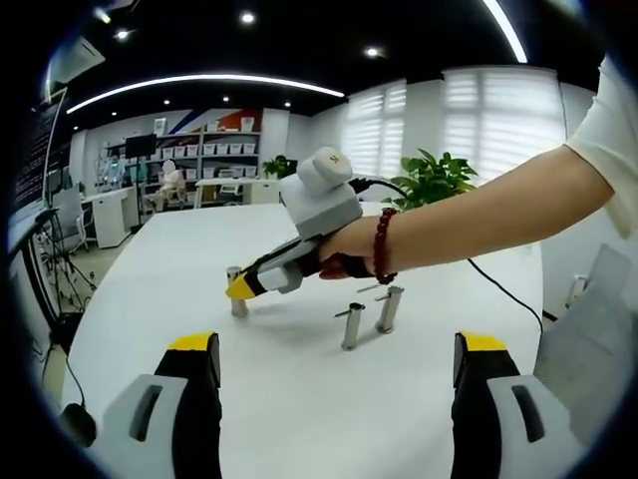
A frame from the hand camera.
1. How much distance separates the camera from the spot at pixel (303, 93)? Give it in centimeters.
Around 420.7 centimeters.
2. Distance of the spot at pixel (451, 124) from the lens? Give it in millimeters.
Around 2119 millimeters.
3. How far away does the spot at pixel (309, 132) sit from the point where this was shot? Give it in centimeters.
Around 530.4 centimeters.
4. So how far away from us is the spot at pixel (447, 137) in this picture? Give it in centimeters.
Around 221.9 centimeters.
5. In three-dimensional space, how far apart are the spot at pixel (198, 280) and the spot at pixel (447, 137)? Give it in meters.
Around 2.948 meters.
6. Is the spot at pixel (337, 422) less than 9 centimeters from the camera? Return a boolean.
False
